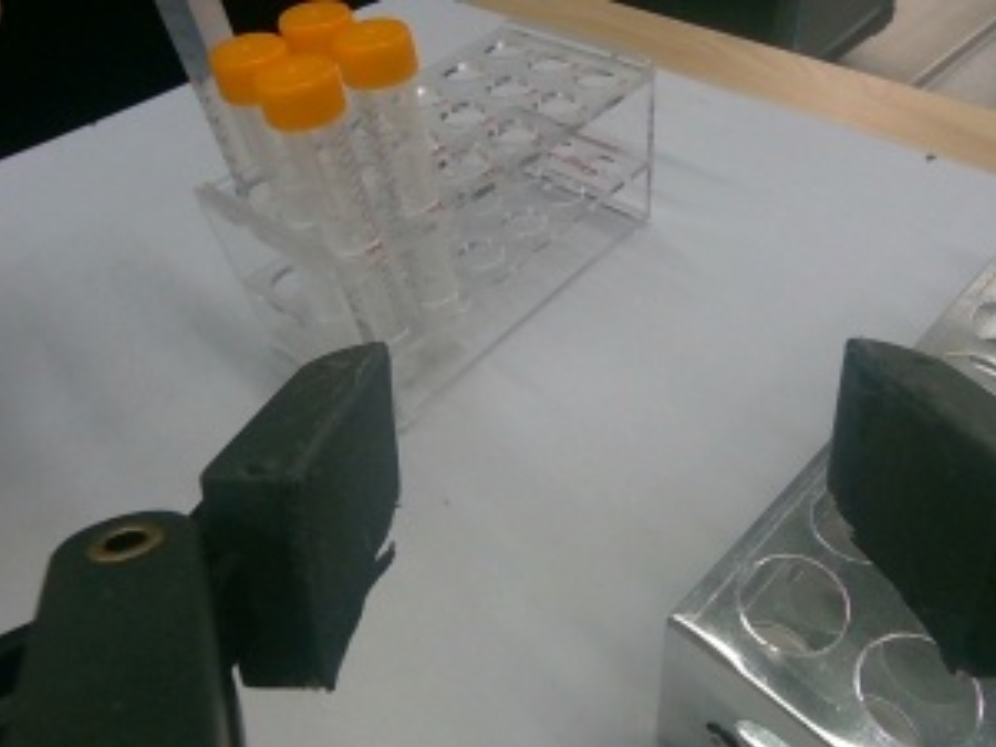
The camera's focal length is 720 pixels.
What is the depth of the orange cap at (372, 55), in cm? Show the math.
Physical size ≈ 2.0 cm
Edges: (340, 63), (414, 45)
Size in the image = √((414 - 340)² + (63 - 45)²) = 76 px
Distance from the camera = focal length × physical size / size in the image = 720 × 2.0 / 76 = 18.9 cm
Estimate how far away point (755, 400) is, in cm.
25.7
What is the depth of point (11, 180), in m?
0.392
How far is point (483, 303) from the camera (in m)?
0.293
